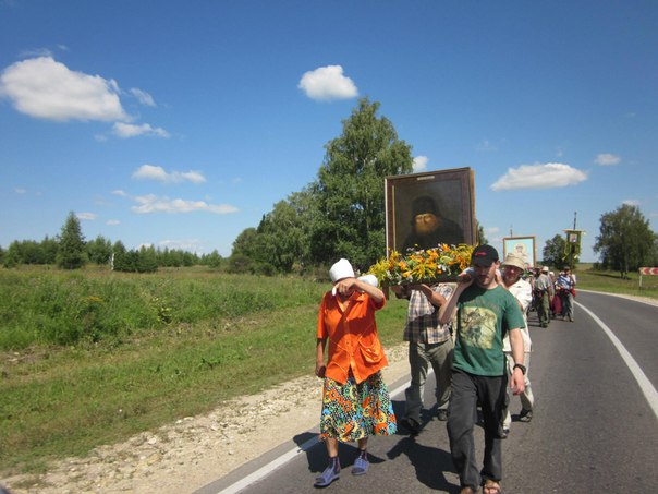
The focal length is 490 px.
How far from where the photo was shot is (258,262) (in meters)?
79.1

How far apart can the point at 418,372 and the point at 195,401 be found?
3284mm

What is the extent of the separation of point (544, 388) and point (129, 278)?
1913 cm

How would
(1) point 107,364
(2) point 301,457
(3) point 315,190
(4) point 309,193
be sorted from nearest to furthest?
(2) point 301,457 < (1) point 107,364 < (3) point 315,190 < (4) point 309,193

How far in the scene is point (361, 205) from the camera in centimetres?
4366

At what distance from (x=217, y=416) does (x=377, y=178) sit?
37.7 meters

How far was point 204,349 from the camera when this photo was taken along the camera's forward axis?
1132 cm

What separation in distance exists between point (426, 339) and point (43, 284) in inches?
543

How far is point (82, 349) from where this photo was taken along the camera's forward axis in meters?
11.4

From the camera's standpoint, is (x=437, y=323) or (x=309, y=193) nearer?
(x=437, y=323)

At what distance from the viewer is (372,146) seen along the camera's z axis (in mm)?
43719

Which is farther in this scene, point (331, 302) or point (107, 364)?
point (107, 364)

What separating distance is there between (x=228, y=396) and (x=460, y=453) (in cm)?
423

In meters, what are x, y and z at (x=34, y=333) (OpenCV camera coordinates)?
(-6.95, 2.03, 11.53)

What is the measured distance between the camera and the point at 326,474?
166 inches

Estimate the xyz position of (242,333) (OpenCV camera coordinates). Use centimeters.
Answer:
(-250, 249, 1414)

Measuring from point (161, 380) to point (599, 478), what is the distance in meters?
6.79

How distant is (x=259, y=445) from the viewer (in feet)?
17.0

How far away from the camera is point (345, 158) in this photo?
4359cm

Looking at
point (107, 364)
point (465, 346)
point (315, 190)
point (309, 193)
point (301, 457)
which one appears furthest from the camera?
point (309, 193)

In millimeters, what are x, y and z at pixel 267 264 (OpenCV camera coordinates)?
(-9245, 2618, 73438)

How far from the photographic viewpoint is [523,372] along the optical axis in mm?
3953
